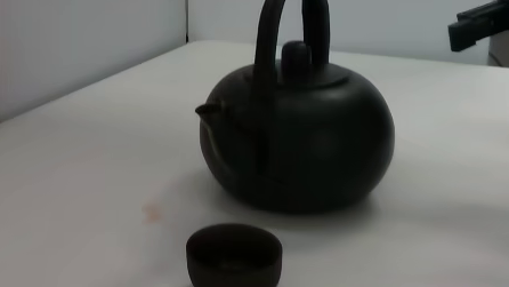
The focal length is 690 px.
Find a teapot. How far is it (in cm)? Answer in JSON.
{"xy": [298, 128], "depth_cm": 44.0}
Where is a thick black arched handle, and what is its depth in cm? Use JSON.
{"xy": [316, 14], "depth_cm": 50.6}
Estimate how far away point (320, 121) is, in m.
0.443
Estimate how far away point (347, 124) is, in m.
0.446
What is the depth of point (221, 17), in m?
0.974
